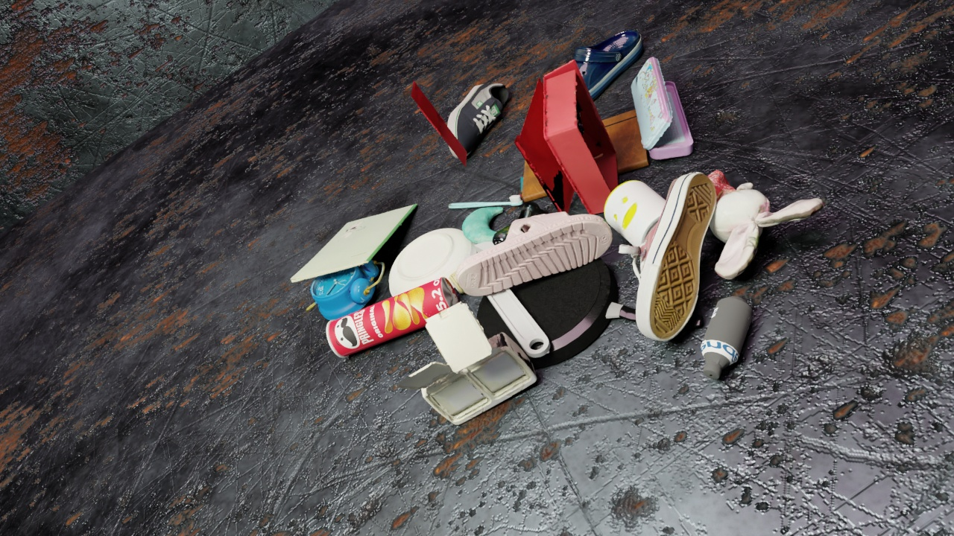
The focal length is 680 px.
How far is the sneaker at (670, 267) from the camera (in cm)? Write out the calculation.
Opposite edges: (688, 173), (656, 340)
True size parallel to the image plane: about 22.7 cm
Size in pixels = sqrt((688 - 656)^2 + (340 - 173)^2) = 170 px
Depth = focal length * true size / size in pixels = 680 * 22.7 / 170 = 90.8 cm
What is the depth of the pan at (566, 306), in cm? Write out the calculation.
Opposite edges: (483, 329), (618, 284)
True size parallel to the image plane: about 20.8 cm
Size in pixels = sqrt((618 - 483)^2 + (329 - 284)^2) = 142 px
Depth = focal length * true size / size in pixels = 680 * 20.8 / 142 = 99.6 cm
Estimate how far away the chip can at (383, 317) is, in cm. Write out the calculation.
Opposite edges: (328, 343), (457, 293)
True size parallel to the image plane: about 23.3 cm
Size in pixels = sqrt((457 - 328)^2 + (343 - 293)^2) = 138 px
Depth = focal length * true size / size in pixels = 680 * 23.3 / 138 = 114.8 cm
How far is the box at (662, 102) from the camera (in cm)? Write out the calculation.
Opposite edges: (648, 58), (679, 157)
True size parallel to the image plane: about 18.1 cm
Size in pixels = sqrt((679 - 648)^2 + (157 - 58)^2) = 104 px
Depth = focal length * true size / size in pixels = 680 * 18.1 / 104 = 118.3 cm
